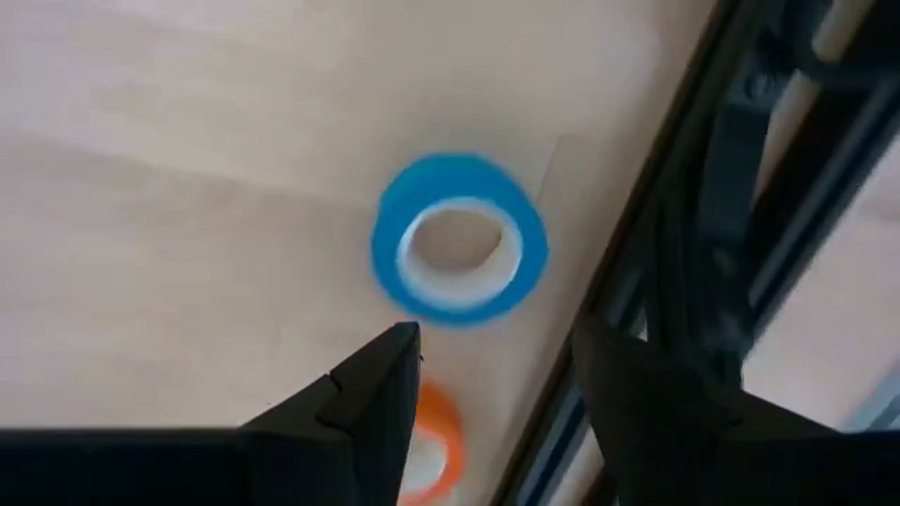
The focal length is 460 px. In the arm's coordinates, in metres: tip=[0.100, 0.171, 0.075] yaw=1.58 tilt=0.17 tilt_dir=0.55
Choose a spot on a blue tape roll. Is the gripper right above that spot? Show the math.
Blue tape roll: at (447, 182)
Spot straight below the gripper: (460, 204)
Gap right in the picture ≈ -0.006 m
Gap up in the picture ≈ 0.015 m
Picture right, in the arm's axes = (cos(yaw), sin(yaw)) = (cos(1.58), sin(1.58)) = (-0.009, 1.000)
Picture up, in the arm's axes = (-sin(yaw), cos(yaw)) = (-1.000, -0.009)
Move = gap right × picture right + gap up × picture up = -0.006 × (-0.009, 1.000) + 0.015 × (-1.000, -0.009) = (-0.015, -0.006) m
New position = tip + move = (0.100, 0.171) + (-0.015, -0.006) = (0.085, 0.165) m
Distance to move = √((-0.015)² + (-0.006)²) = 0.016 m
Lined up (within 0.02 m)? 0.016 < 0.02, so yes
